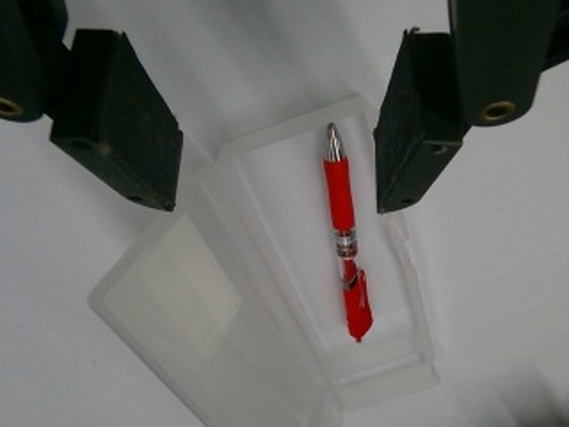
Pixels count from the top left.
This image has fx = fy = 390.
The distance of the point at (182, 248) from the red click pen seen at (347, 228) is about 83 mm.
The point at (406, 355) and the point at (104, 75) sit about 266 mm from each other.
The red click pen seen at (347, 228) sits 194 mm from the camera.
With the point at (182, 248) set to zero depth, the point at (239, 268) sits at 34 mm.
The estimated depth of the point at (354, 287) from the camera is 218 mm.
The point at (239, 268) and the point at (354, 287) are 71 mm apart.
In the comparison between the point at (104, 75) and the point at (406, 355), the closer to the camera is the point at (104, 75).
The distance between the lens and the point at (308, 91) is 168 mm.
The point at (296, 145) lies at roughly 181 mm from the camera.
